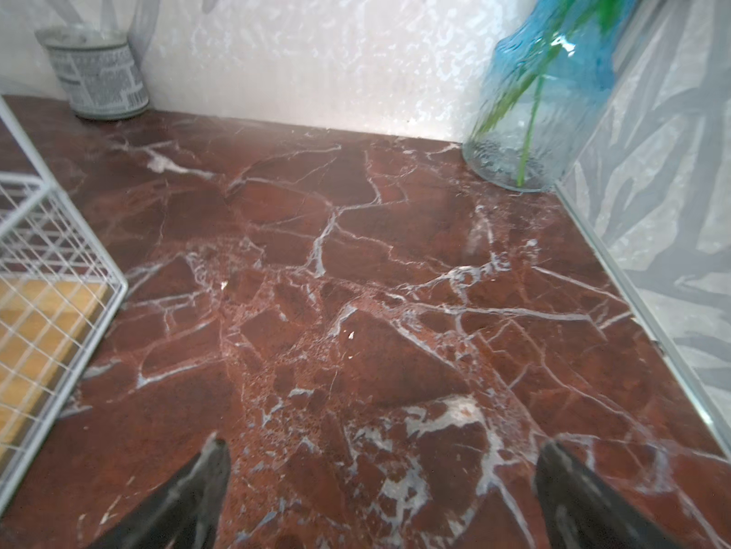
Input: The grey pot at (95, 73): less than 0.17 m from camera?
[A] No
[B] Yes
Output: [A] No
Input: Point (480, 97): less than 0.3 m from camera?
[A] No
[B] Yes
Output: [A] No
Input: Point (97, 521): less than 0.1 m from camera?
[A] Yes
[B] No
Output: [B] No
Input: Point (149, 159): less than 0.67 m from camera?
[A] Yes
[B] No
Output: [A] Yes
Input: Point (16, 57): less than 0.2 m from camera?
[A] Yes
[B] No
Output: [B] No
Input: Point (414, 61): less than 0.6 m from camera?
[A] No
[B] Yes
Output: [B] Yes
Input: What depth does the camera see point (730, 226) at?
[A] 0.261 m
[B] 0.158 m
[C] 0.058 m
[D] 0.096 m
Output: [A] 0.261 m
